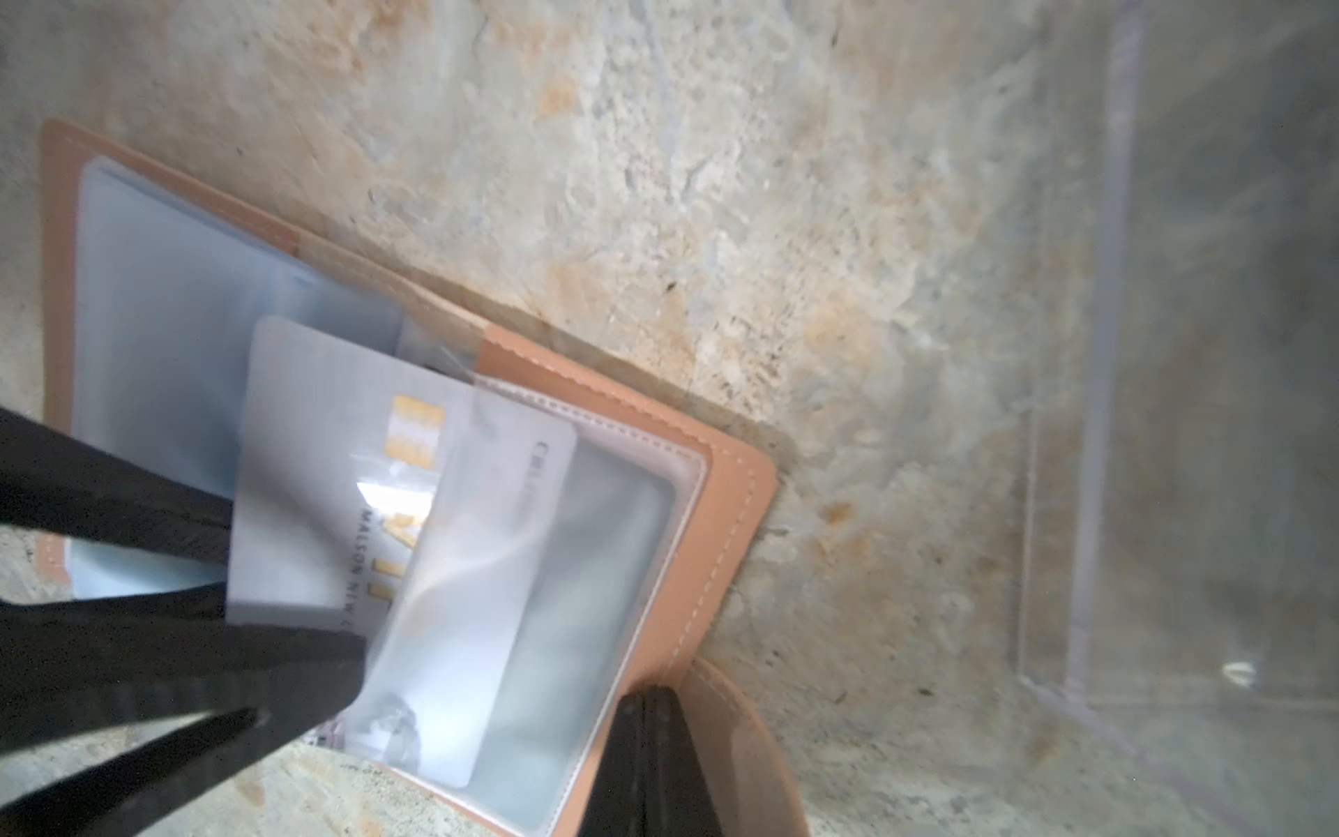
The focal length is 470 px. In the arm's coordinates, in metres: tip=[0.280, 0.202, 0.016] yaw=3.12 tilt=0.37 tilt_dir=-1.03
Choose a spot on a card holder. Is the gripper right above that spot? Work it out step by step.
Card holder: pixel (723, 493)
Where the gripper would land: (658, 689)
Gap right in the picture ≈ 0.013 m
Gap up in the picture ≈ 0.041 m
Picture right, in the arm's axes = (cos(yaw), sin(yaw)) = (cos(3.12), sin(3.12)) = (-1.000, 0.022)
Picture up, in the arm's axes = (-sin(yaw), cos(yaw)) = (-0.022, -1.000)
Move = gap right × picture right + gap up × picture up = 0.013 × (-1.000, 0.022) + 0.041 × (-0.022, -1.000) = (-0.014, -0.041) m
Goal = tip + move = (0.280, 0.202) + (-0.014, -0.041) = (0.266, 0.161) m
Length of the move = √((-0.014)² + (-0.041)²) = 0.043 m
Lined up (within 0.02 m)? 0.043 ≥ 0.02, so no
